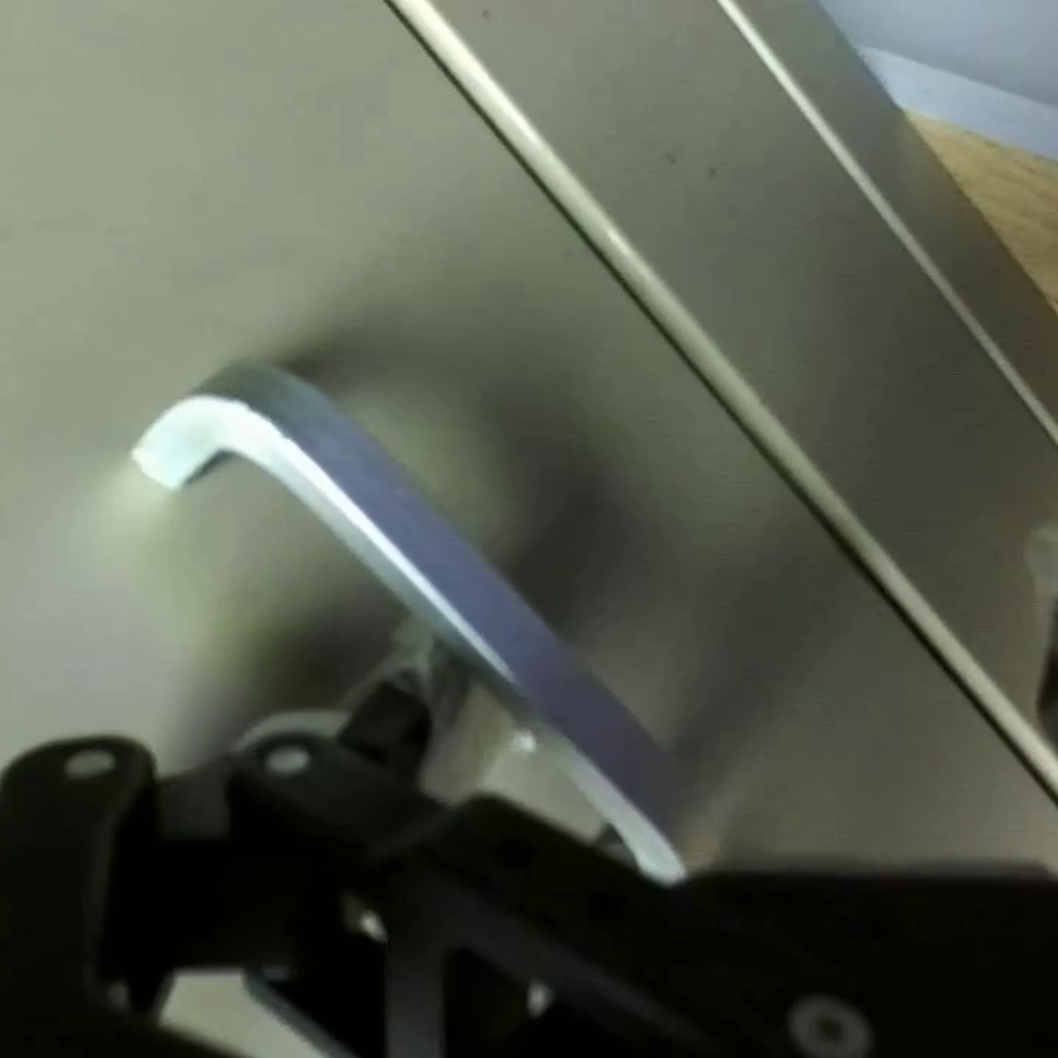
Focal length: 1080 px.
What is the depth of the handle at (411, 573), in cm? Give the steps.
Real size ≈ 8.0 cm
Endpoints: (187, 396), (673, 781)
Apparent size = √((673 − 187)² + (781 − 396)²) = 620 px
Distance from the camera = focal length × real size / apparent size = 1080 × 8.0 / 620 = 13.9 cm
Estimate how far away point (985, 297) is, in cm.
29.4
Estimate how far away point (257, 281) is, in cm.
16.9
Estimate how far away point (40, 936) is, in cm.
8.4
